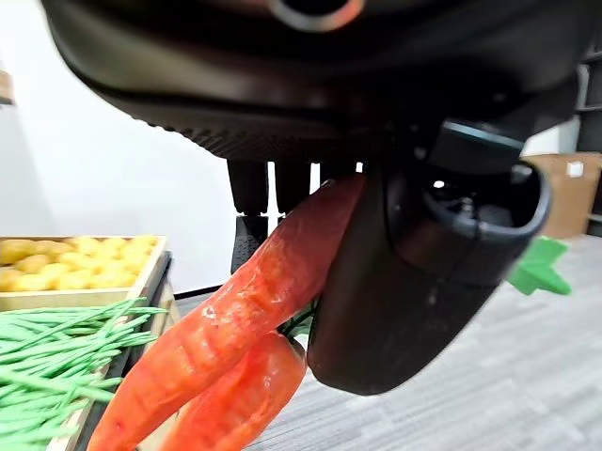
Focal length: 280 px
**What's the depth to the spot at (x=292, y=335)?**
10.0 cm

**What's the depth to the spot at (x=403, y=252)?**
5.9 cm

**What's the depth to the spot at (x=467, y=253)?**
5.5 cm

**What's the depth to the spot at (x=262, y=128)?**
6.3 cm

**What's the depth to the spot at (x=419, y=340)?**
7.1 cm

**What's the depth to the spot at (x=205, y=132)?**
6.7 cm

